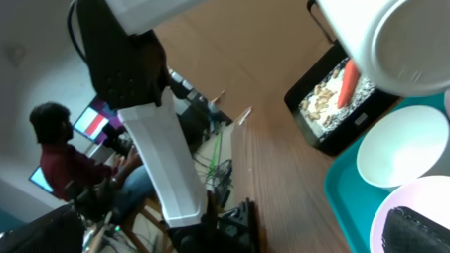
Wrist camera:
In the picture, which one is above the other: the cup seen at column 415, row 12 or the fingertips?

the cup seen at column 415, row 12

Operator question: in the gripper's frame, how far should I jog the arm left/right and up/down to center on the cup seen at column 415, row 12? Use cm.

6 cm right, then 5 cm up

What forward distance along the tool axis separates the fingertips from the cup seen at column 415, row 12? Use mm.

44 mm

